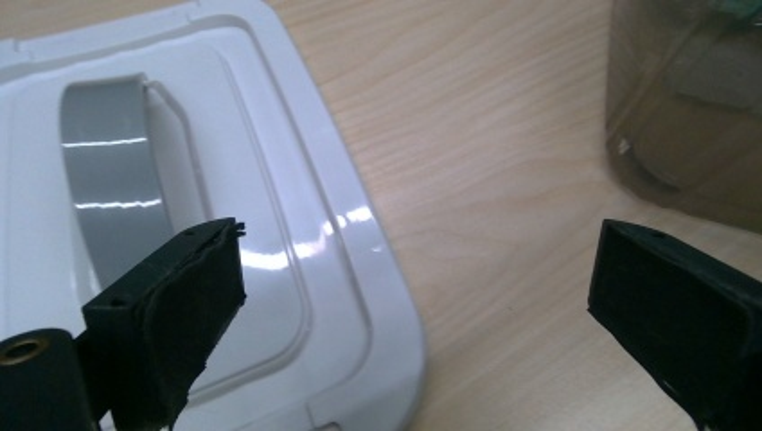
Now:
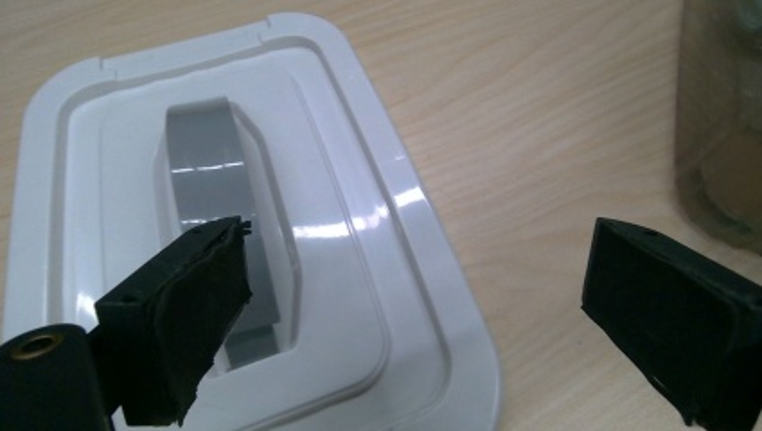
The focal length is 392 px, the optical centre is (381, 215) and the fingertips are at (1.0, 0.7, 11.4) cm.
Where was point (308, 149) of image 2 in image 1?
[234, 127]
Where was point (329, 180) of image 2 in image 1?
[255, 157]
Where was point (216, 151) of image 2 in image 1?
[116, 126]
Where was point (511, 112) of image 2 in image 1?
[447, 84]
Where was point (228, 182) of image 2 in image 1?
[131, 159]
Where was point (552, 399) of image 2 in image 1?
[481, 366]
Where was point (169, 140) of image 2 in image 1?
[64, 114]
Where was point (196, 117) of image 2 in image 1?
[97, 90]
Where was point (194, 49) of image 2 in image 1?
[118, 30]
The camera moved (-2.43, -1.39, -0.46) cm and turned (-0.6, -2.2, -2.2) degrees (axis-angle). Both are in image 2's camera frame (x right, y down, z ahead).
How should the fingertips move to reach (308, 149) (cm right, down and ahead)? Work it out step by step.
Match in image 1: (234, 127)
Lens distortion: small
Corrected for the turn = (234, 127) rotated by (0.6, 2.2, 2.2) degrees = (254, 119)
Disparity in x = 254 - 308 = -54 px
Pixels from centre = 254 - 381 = -127 px
Depth = (focal length * move right - pixels from centre * move ahead) / disparity = (392 * (-2.43) - (-127) * (-0.46)) / (-54) = (-952.56 - 58.42) / (-54) = -1010.98 / (-54) = 18.7 cm
Right of the camera = (x - centre x) * depth / focal length = (308 - 381) * 18.7 / 392 = -3.5 cm
Down from the camera = (y - centre y) * depth / focal length = (149 - 215) * 18.7 / 392 = -3.1 cm
Offset = (right, down, depth) - fingertips = (-3.5, -3.1, 18.7) - (1.0, 0.7, 11.4) = (-4.5, -3.8, 7.3) cm
Between the fingers? no
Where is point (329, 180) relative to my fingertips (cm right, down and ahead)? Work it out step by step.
Match in image 1: (255, 157)
Lens distortion: small
Corrected for the turn = (255, 157) rotated by (0.6, 2.2, 2.2) degrees = (274, 149)
Disparity in x = 274 - 329 = -55 px
Pixels from centre = 274 - 381 = -107 px
Depth = (focal length * move right - pixels from centre * move ahead) / disparity = (392 * (-2.43) - (-107) * (-0.46)) / (-55) = (-952.56 - 49.22) / (-55) = -1001.78 / (-55) = 18.2 cm
Right of the camera = (x - centre x) * depth / focal length = (329 - 381) * 18.2 / 392 = -2.4 cm
Down from the camera = (y - centre y) * depth / focal length = (180 - 215) * 18.2 / 392 = -1.6 cm
Offset = (right, down, depth) - fingertips = (-2.4, -1.6, 18.2) - (1.0, 0.7, 11.4) = (-3.4, -2.3, 6.8) cm
Between the fingers? no
